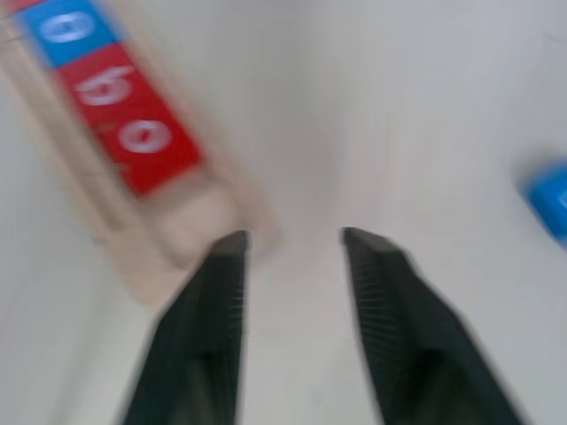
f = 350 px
> Between the wooden tray near (191, 226) and the point at (392, 245), which is at greater depth?
The wooden tray near (191, 226).
> Kindly provide the distance between the wooden tray near (191, 226) and the loose blue block near (551, 205).
15.1 cm.
> What's the distance from my viewpoint to the loose blue block near (551, 205)?
14.8 cm.
> What's the straight distance from the point at (319, 110) over to the point at (96, 22)?
10.0 cm.
